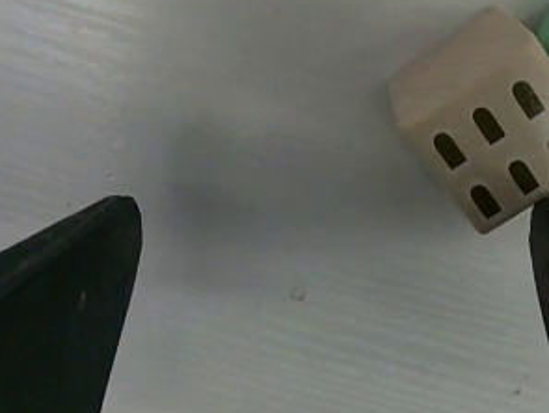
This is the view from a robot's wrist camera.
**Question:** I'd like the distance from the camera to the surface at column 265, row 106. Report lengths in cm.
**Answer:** About 15.8 cm.

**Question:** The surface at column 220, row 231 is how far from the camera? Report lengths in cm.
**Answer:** About 17.1 cm.

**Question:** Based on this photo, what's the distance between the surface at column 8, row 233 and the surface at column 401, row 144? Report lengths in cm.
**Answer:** About 9.1 cm.

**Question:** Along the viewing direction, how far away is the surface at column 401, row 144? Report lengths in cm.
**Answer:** About 16.0 cm.

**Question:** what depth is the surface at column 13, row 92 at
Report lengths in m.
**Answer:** About 0.160 m.

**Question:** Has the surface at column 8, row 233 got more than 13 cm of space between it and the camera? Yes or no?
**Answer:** Yes.

